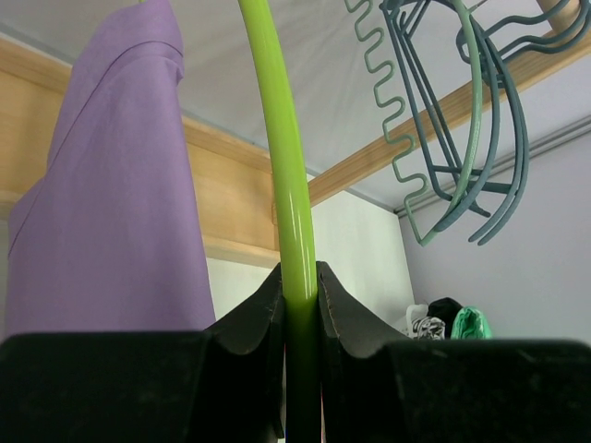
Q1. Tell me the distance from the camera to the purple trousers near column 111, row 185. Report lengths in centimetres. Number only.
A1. 20.1

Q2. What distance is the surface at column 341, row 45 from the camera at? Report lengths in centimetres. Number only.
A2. 63.3

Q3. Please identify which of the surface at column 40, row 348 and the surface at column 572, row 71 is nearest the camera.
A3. surface at column 40, row 348

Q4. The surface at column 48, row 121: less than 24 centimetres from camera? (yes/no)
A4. No.

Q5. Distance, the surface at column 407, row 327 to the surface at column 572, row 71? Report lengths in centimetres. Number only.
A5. 63.4

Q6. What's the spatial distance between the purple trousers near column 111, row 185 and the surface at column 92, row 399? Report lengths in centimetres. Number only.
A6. 19.5

